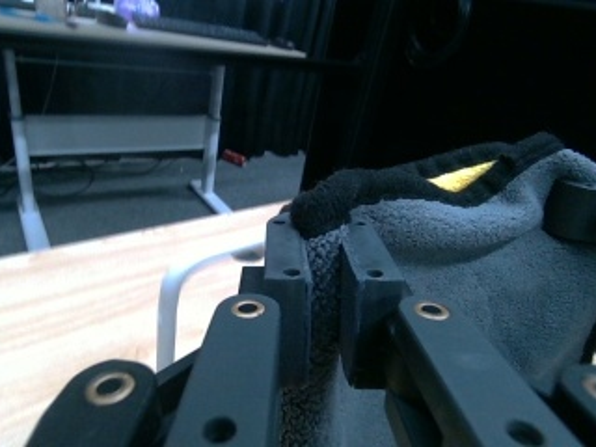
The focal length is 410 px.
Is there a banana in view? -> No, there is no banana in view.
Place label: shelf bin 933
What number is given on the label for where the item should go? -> The label gives bin number 933.
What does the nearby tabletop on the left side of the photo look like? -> It is a pale surface with a light wood-grain look.
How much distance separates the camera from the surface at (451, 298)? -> 157mm.
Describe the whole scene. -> A dark gripper is closed around a fuzzy grey cloth with a black edge and a yellow patch, beside a light wood-look table. Behind it, a desk with pale metal legs stands on a dark floor in front of dark curtains.
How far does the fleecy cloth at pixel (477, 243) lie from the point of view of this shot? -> 159mm.
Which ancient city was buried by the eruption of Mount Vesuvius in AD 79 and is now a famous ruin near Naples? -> Pompeii was buried by that eruption.
